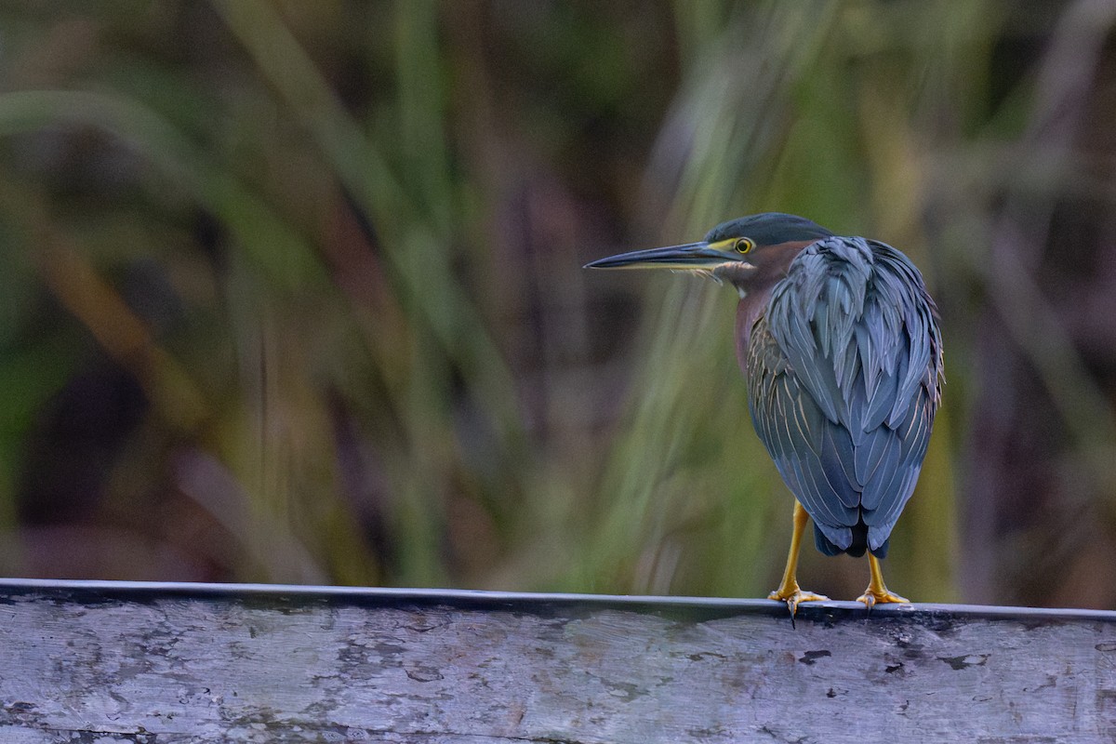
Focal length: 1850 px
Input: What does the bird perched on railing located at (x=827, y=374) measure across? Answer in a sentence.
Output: The span of the bird perched on railing located at (x=827, y=374) from edge to edge is 11.3 cm.
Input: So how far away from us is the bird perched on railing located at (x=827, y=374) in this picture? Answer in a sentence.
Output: The distance from the camera to the bird perched on railing located at (x=827, y=374) is 102.7 cm.
